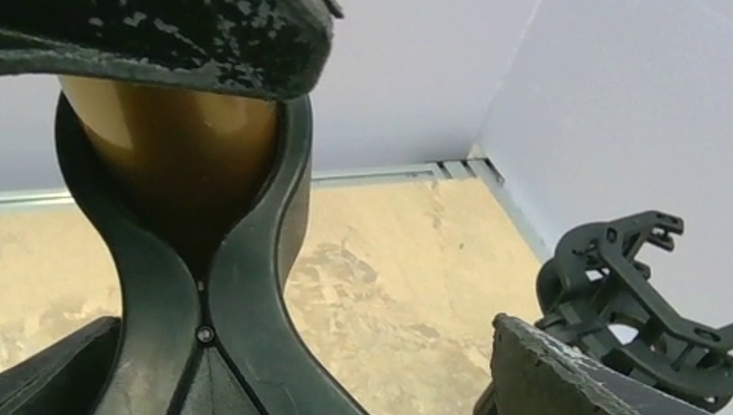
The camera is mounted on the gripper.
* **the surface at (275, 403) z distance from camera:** 4.1 inches
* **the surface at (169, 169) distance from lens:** 4.4 inches
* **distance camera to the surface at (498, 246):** 24.7 inches
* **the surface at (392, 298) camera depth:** 21.6 inches
